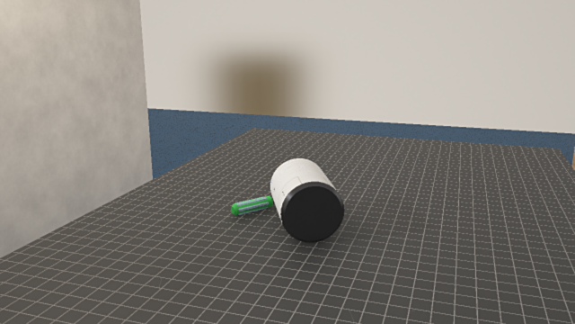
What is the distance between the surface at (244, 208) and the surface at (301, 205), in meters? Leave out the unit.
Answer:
0.122
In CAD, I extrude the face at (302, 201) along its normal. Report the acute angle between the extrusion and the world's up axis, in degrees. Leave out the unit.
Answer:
90
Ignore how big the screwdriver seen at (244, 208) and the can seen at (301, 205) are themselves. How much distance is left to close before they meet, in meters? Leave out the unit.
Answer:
0.015
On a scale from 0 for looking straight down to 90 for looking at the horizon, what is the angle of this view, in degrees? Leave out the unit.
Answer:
75
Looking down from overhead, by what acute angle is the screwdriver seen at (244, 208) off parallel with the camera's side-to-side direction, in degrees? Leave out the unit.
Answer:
35
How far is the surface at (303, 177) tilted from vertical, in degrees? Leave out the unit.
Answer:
78
